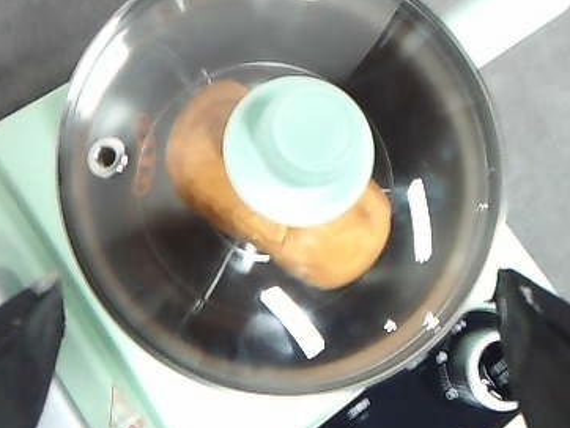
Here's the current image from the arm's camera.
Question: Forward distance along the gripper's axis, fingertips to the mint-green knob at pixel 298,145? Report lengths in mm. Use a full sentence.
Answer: Ignoring sideways offset, the mint-green knob at pixel 298,145 is ahead of the fingertips along the tool axis by 88 mm.

